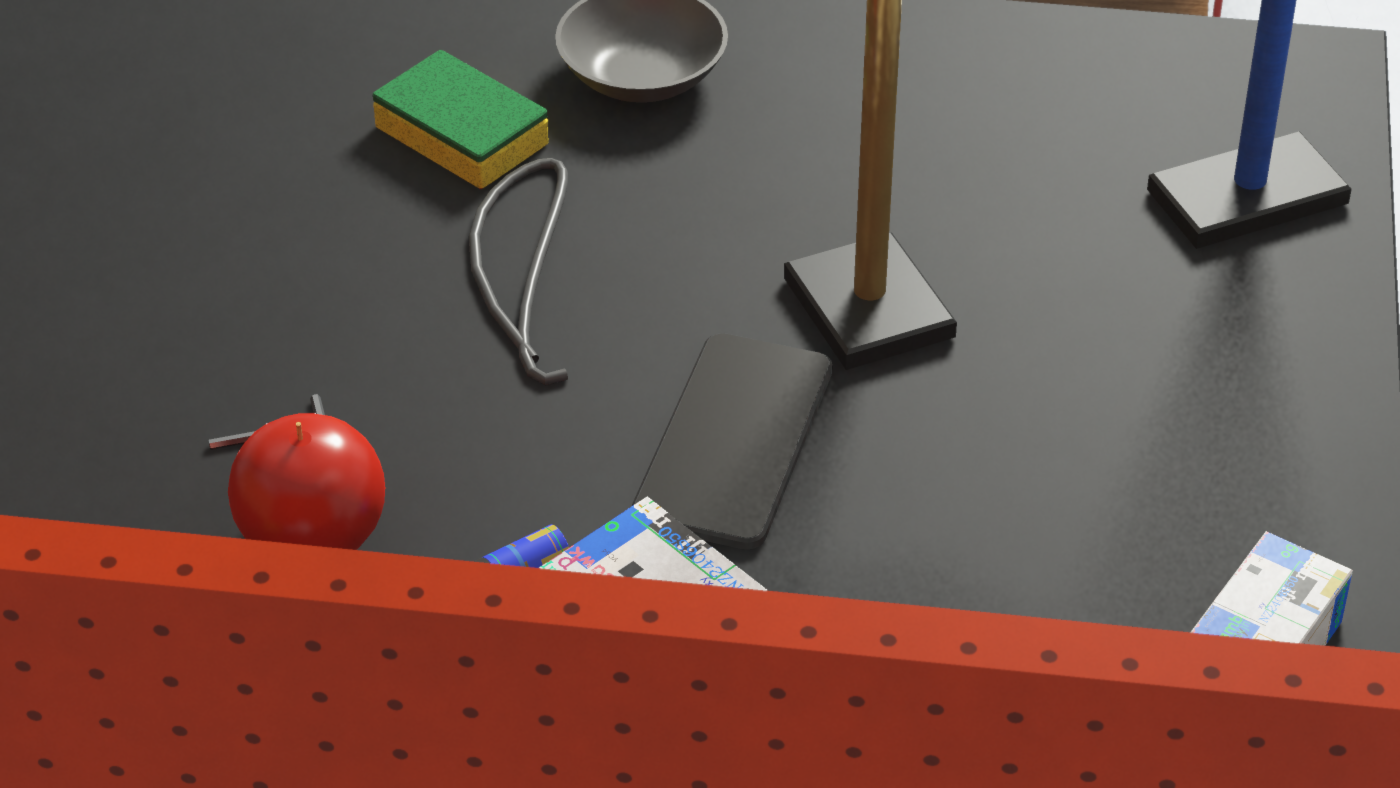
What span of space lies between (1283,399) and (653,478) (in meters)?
0.340

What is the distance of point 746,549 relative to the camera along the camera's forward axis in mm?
1542

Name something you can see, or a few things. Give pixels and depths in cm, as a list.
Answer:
- phone (736,438): 159.0 cm
- bowl (641,46): 184.0 cm

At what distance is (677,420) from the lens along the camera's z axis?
160.0 cm

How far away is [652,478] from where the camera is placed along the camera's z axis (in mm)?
1569

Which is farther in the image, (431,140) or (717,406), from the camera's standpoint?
(431,140)

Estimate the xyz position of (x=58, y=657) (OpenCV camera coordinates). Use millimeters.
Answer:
(-182, 75, 867)

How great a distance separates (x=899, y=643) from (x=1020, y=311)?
866 mm

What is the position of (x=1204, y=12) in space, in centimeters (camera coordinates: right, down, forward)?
(54.1, -40.9, 327.9)

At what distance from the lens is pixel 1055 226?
5.661ft

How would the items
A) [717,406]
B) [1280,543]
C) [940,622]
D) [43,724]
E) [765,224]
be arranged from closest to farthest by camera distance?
1. [940,622]
2. [43,724]
3. [1280,543]
4. [717,406]
5. [765,224]

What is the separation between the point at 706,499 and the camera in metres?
1.558

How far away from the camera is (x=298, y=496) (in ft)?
4.878

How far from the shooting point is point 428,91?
5.816 feet

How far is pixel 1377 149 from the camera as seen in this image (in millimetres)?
1775

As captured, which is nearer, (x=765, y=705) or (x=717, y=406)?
(x=765, y=705)

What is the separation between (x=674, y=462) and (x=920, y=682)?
758 mm

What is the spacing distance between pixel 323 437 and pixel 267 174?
30.3 centimetres
